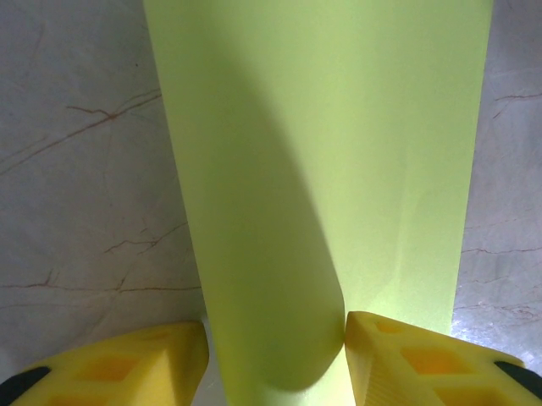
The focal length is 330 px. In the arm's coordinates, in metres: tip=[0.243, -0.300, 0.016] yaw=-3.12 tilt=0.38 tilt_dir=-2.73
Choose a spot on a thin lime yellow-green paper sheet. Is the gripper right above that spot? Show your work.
Thin lime yellow-green paper sheet: at (323, 116)
Going straight down, the gripper lands at: (269, 329)
Gap right in the picture ≈ 0.014 m
Gap up in the picture ≈ 0.058 m
Picture right, in the arm's axes = (cos(yaw), sin(yaw)) = (cos(-3.12), sin(-3.12)) = (-1.000, -0.022)
Picture up, in the arm's axes = (-sin(yaw), cos(yaw)) = (0.022, -1.000)
Move = gap right * picture right + gap up * picture up = 0.014 * (-1.000, -0.022) + 0.058 * (0.022, -1.000) = (-0.013, -0.058) m
New position = tip + move = (0.243, -0.300) + (-0.013, -0.058) = (0.230, -0.358) m
Length of the move = sqrt((-0.013)^2 + (-0.058)^2) = 0.059 m
Lined up (within 0.02 m)? 0.059 >= 0.02, so no
